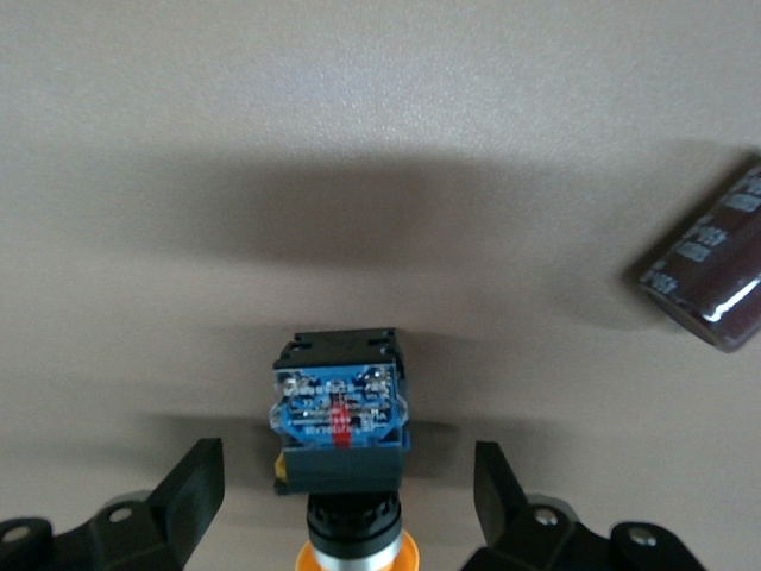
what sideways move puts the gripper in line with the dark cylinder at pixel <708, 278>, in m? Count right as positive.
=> 0.092
